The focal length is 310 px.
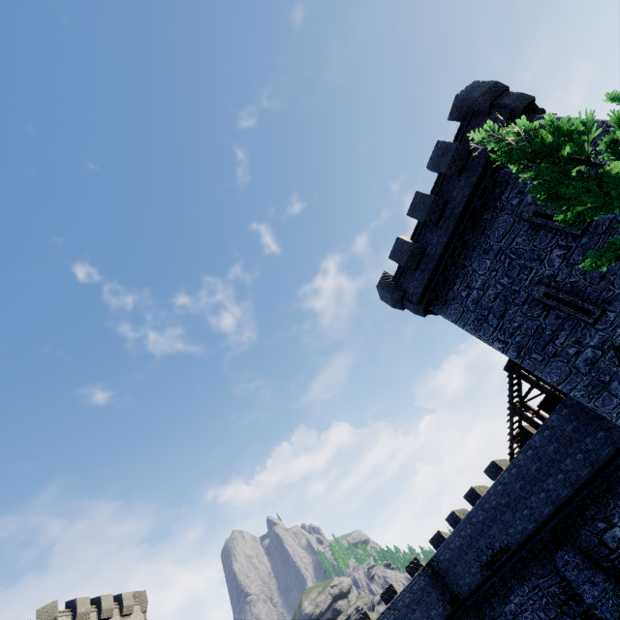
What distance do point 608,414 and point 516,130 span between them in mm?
11624

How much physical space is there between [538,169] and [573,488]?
17.0 m

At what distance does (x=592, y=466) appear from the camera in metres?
14.6

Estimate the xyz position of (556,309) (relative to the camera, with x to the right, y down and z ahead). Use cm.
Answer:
(1030, -2, 1295)

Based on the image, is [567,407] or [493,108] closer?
[493,108]

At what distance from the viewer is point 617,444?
45.8 feet

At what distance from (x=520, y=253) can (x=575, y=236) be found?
1.96 meters

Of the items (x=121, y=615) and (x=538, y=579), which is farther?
(x=121, y=615)

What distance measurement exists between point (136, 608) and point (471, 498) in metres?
35.4

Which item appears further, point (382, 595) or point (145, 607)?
point (145, 607)

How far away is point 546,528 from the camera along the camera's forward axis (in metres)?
16.2

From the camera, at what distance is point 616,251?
18.5 ft

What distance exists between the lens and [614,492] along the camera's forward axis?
47.1 ft

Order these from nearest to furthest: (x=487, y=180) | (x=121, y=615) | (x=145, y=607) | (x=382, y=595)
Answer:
(x=487, y=180), (x=382, y=595), (x=121, y=615), (x=145, y=607)

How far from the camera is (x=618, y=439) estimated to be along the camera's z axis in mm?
13914

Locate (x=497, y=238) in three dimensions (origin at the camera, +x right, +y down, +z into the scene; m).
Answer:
(8.83, -3.36, 14.61)

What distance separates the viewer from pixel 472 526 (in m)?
19.2

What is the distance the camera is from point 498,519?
59.0 ft

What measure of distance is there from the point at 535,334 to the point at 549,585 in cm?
1429

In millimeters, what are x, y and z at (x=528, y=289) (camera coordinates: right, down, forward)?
(9673, -922, 13727)

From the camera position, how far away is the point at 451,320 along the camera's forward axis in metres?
16.5

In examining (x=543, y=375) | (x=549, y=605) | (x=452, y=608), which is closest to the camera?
(x=543, y=375)

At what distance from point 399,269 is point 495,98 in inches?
351
